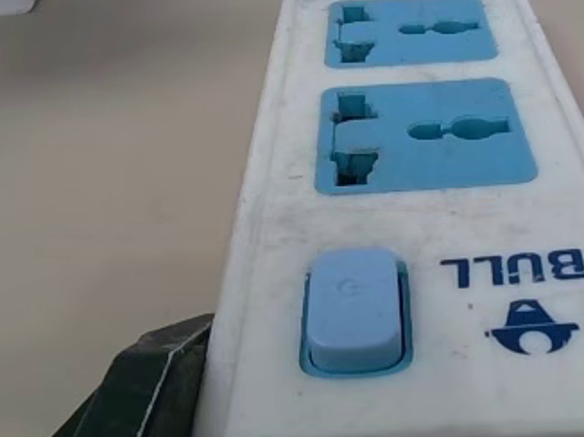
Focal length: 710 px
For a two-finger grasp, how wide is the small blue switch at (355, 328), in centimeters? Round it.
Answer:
Approx. 1 centimeter
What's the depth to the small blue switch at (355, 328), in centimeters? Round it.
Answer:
Approx. 8 centimeters
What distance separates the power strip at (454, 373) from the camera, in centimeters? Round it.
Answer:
Approx. 8 centimeters
